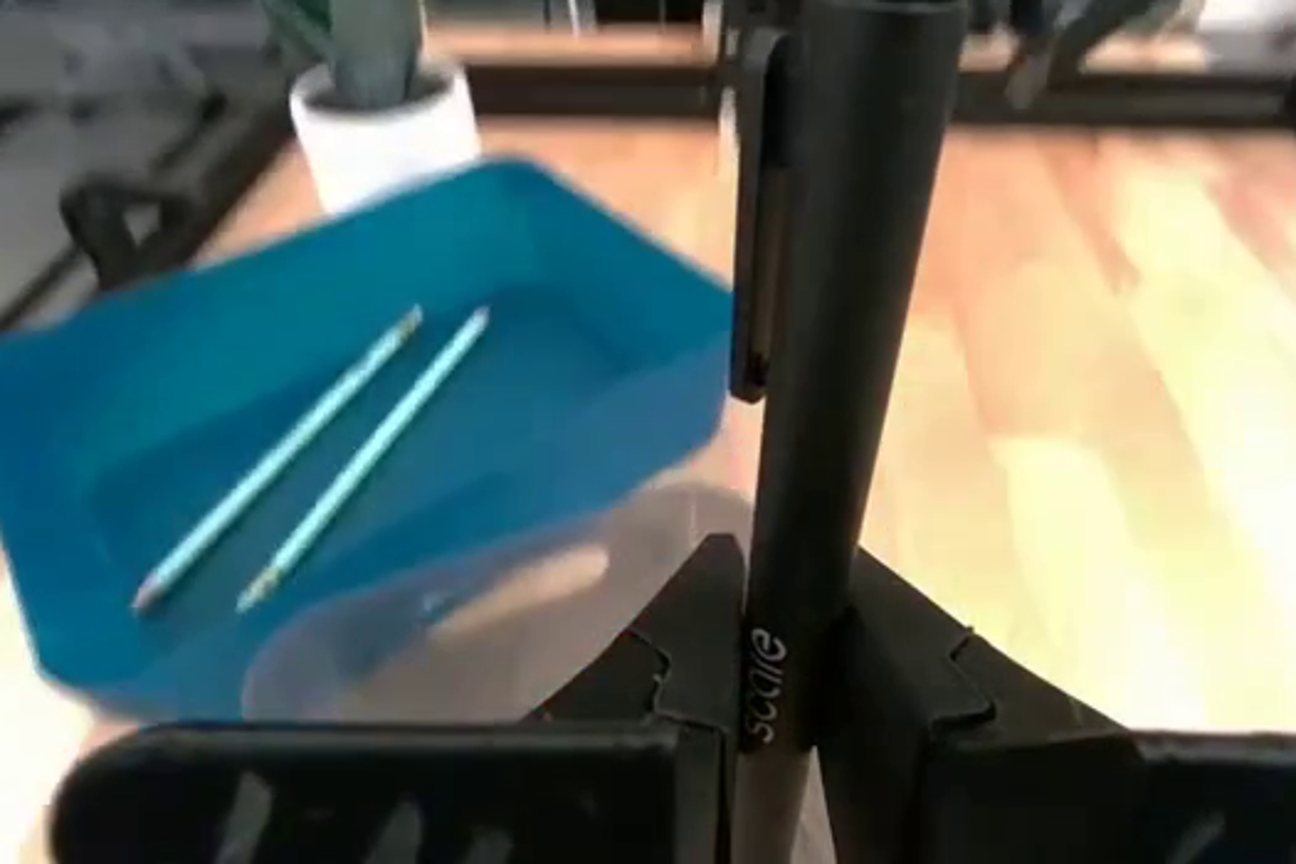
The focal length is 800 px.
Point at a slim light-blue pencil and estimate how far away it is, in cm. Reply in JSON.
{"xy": [260, 477], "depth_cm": 33.6}
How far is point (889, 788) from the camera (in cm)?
6.5
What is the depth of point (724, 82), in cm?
57.7
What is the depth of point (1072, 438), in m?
0.362
